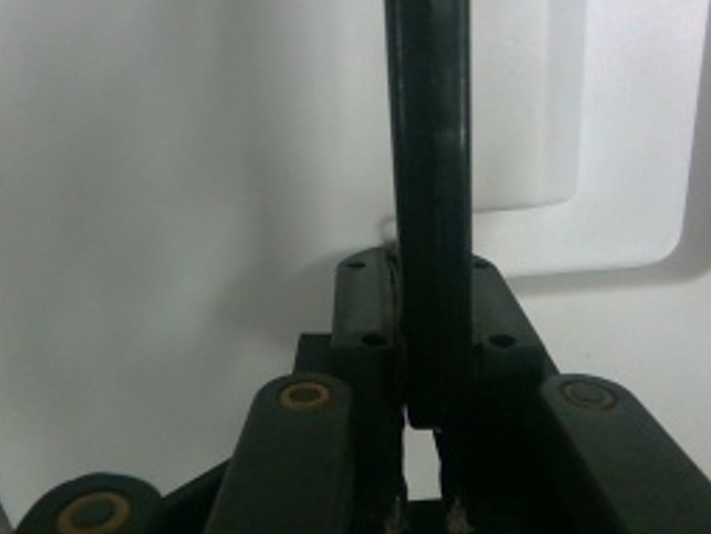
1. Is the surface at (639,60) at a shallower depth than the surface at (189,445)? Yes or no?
Yes.
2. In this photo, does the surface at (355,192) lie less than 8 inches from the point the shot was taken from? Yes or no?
Yes.
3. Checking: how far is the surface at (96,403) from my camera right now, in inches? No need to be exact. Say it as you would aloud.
Five inches.
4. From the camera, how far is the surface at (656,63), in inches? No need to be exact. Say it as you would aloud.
Four inches.
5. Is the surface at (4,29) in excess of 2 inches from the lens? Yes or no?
Yes.
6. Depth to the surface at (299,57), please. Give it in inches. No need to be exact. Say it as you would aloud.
Four inches.
